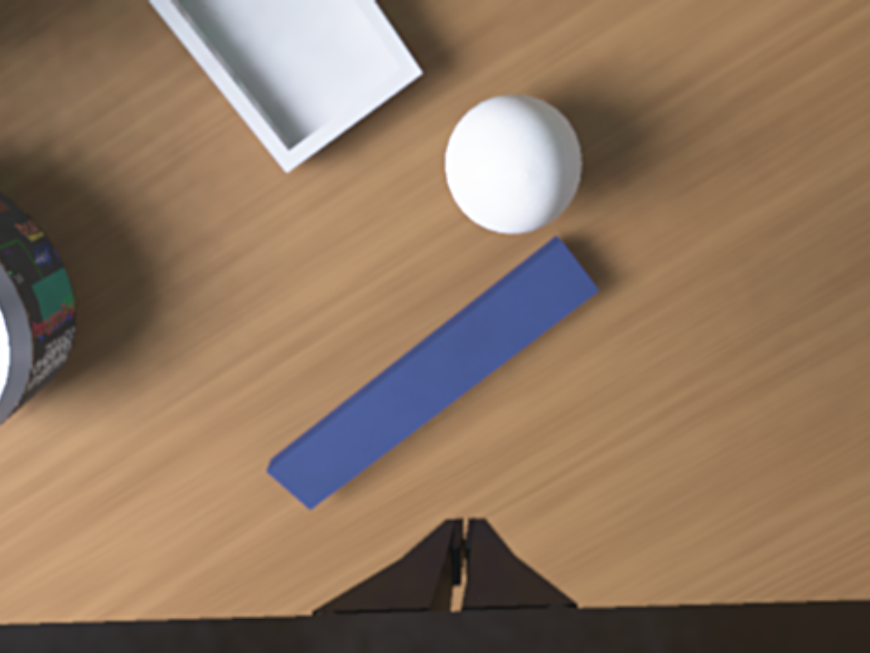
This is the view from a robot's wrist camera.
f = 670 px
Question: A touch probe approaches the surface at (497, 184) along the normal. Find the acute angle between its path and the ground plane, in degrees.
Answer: approx. 68°

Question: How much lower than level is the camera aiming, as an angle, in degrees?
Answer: approx. 69°

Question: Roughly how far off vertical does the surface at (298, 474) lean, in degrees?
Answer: approx. 90°

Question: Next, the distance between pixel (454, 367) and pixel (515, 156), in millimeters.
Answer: approx. 82 millimeters

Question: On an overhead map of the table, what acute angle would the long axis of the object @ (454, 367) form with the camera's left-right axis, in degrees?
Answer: approx. 40°

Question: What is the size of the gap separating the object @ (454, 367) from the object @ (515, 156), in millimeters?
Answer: approx. 13 millimeters

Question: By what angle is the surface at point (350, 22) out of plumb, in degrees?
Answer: approx. 90°

